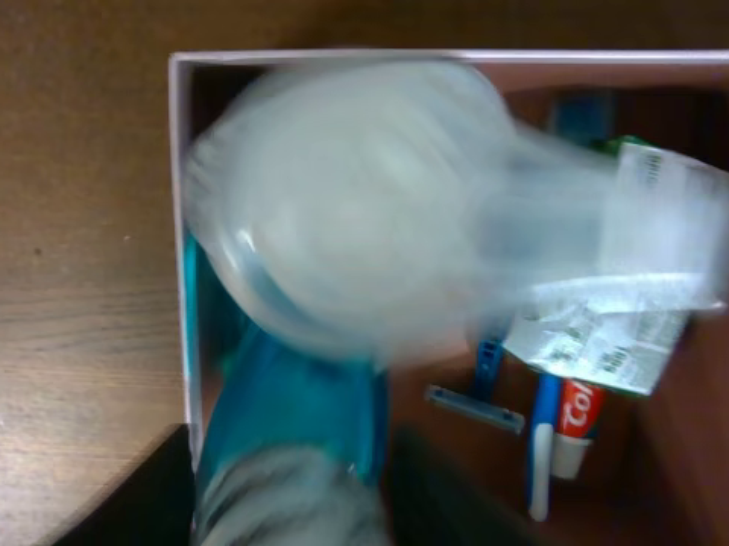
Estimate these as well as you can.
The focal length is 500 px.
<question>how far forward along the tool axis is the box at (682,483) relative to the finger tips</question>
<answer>Roughly 7.8 cm.</answer>
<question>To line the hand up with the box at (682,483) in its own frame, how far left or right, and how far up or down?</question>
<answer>16.6 cm to the right; 10.1 cm down.</answer>
